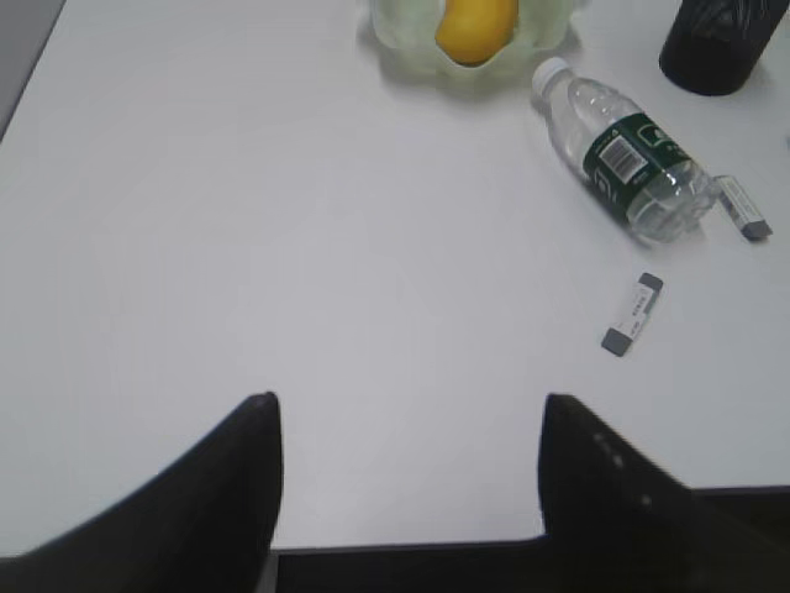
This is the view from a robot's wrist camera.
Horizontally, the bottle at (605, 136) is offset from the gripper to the right.
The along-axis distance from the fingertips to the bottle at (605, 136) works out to 0.353 metres.
